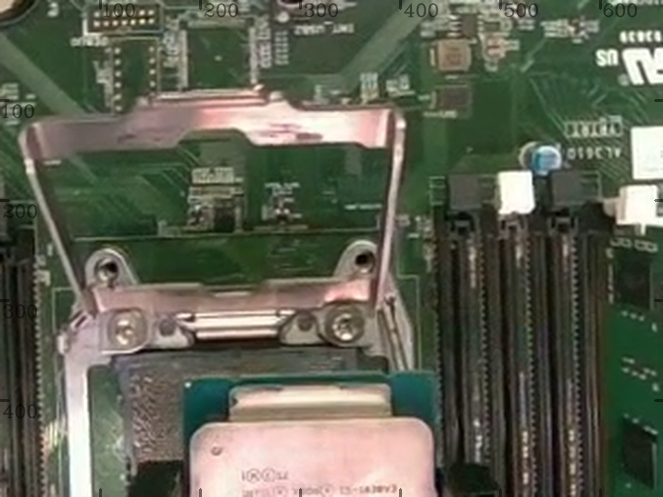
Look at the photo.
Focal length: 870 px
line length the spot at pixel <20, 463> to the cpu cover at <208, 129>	84 mm
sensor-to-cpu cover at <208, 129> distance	187 mm
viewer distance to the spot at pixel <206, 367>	187 mm
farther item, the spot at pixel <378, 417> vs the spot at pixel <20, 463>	the spot at pixel <20, 463>
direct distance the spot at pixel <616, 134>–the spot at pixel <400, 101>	48 mm
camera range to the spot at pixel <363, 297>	189 mm
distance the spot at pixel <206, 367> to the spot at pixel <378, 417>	44 mm
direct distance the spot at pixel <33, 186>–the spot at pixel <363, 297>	74 mm
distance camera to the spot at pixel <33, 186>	181 mm
